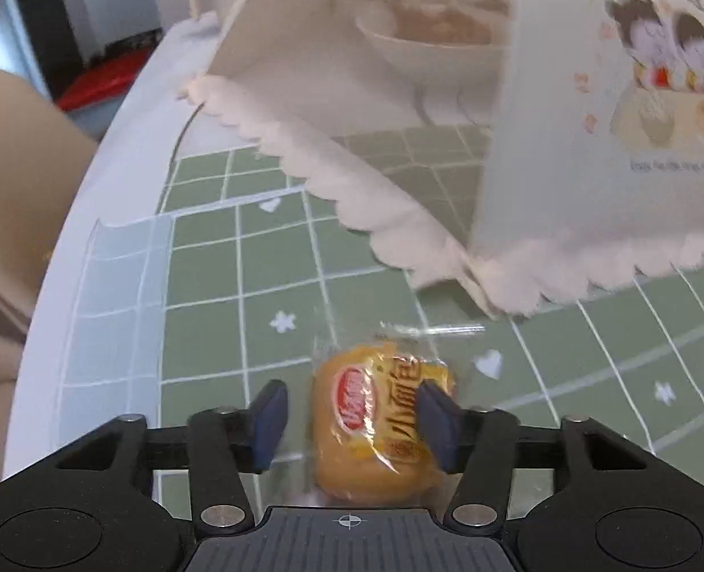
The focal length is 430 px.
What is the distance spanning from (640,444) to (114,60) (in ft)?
13.31

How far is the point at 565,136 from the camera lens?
8.72 inches

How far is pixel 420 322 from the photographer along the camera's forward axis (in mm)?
225

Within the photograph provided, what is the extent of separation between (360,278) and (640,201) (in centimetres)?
19.9

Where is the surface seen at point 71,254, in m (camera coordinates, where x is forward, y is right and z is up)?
(0.276, -0.214, 0.024)

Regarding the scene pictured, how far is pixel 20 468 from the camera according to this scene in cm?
17.2

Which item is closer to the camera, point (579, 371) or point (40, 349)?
point (579, 371)

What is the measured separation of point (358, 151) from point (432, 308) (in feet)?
0.50

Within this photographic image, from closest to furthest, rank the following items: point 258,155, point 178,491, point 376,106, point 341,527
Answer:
point 341,527 < point 178,491 < point 258,155 < point 376,106

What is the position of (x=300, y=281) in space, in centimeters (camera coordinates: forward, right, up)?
(24.8, -3.0, 0.3)

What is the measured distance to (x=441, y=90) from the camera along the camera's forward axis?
38.2cm

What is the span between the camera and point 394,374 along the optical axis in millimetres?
164

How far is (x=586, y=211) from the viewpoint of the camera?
238 millimetres

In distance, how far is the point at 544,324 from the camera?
22.0 centimetres

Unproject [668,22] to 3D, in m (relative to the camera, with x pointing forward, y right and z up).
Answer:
(0.202, 0.232, 0.194)

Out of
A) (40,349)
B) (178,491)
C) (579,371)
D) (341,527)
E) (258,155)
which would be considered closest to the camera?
(341,527)

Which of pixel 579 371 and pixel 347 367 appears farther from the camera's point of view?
pixel 579 371

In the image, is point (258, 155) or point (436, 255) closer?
point (436, 255)

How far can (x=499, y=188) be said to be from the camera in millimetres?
230

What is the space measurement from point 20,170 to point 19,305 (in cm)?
25.2

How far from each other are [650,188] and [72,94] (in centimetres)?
351.5

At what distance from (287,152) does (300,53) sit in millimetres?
178

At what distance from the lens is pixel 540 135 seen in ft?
0.72
